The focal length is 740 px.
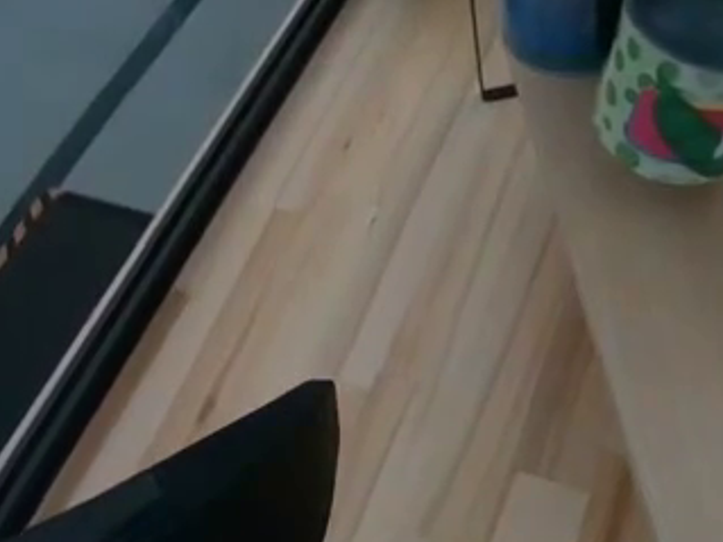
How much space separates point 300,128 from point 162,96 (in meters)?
1.531

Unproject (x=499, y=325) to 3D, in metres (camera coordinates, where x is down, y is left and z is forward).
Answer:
(0.033, -0.084, 0.438)

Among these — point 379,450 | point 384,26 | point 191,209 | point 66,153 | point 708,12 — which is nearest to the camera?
point 708,12

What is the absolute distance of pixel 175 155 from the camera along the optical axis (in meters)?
1.865

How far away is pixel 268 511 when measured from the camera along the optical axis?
0.271 ft

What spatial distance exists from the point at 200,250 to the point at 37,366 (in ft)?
3.975

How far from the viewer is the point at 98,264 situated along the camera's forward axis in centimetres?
170.1

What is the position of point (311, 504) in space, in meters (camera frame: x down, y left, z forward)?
(0.030, 0.006, 0.095)

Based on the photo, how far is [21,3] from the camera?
2.334m

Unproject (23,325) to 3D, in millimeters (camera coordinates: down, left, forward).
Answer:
(115, 683, 1661)

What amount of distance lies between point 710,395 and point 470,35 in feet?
1.335

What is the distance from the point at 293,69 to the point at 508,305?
266mm

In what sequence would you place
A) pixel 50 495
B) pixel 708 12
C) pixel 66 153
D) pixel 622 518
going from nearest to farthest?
pixel 708 12
pixel 622 518
pixel 50 495
pixel 66 153

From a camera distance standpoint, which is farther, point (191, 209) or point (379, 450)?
point (191, 209)

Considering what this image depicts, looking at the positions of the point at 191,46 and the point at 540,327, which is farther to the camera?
the point at 191,46

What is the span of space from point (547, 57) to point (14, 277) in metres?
1.634

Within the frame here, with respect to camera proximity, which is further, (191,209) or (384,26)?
(384,26)

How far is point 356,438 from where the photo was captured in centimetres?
42.5

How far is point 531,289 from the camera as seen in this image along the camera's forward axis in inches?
17.55

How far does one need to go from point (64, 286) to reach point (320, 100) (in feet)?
4.181

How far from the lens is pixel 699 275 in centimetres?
26.7

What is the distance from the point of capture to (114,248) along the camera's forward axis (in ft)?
5.637

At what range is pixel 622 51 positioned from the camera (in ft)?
0.775
